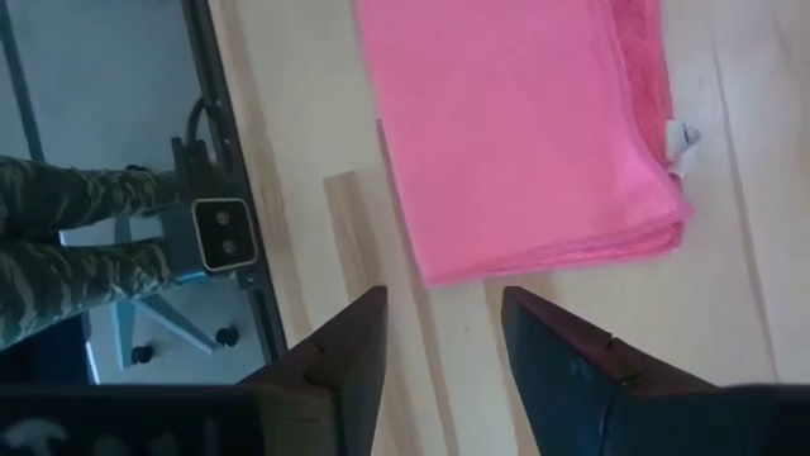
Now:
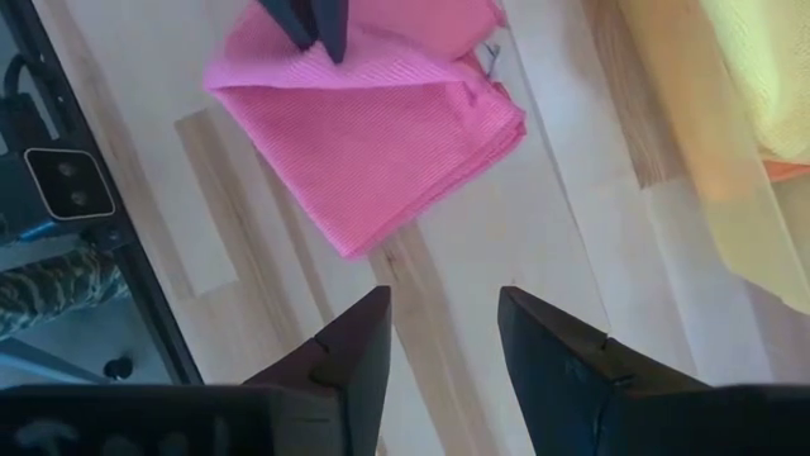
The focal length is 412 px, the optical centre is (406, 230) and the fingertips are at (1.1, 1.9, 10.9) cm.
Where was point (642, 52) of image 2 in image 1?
out of view
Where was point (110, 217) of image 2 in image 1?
[252, 264]
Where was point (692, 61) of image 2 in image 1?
out of view
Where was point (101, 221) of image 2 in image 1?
[243, 266]
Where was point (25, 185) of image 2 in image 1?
[188, 235]
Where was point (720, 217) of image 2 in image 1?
out of view
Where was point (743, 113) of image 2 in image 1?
out of view
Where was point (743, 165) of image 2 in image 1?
out of view
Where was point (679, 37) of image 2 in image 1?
out of view
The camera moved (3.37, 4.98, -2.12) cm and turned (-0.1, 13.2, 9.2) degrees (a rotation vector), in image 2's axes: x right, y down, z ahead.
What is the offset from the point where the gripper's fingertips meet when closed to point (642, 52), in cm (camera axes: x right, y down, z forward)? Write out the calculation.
Same point in image 1: out of view, so can't triangulate
Depth by eye ≈ 24.1 cm
Right of the camera ≈ 14.0 cm
Down from the camera ≈ -10.5 cm
Offset = (right, down, depth) - fingertips = (14.0, -10.5, 24.1) - (1.1, 1.9, 10.9) = (12.9, -12.4, 13.2) cm
Between the fingers? no
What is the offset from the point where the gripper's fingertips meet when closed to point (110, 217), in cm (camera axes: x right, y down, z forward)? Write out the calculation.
Same point in image 1: (252, 264)
Lens distortion: small
Without the rotation = (252, 264) rotated by (0.1, -13.2, -9.2) degrees = (141, 303)
Disparity in y = 303 - 217 = 86 px
Pixels from centre = 303 - 230 = 73 px
Depth = (focal length · move down - pixels from centre · move ahead) / disparity = (412 · 4.98 - 73 · (-2.12)) / 86 = (2051.76 - (-154.76)) / 86 = 2206.52 / 86 = 25.7 cm
Right of the camera ≈ -18.7 cm
Down from the camera ≈ -0.8 cm
Offset = (right, down, depth) - fingertips = (-18.7, -0.8, 25.7) - (1.1, 1.9, 10.9) = (-19.8, -2.7, 14.8) cm
Between the fingers? no
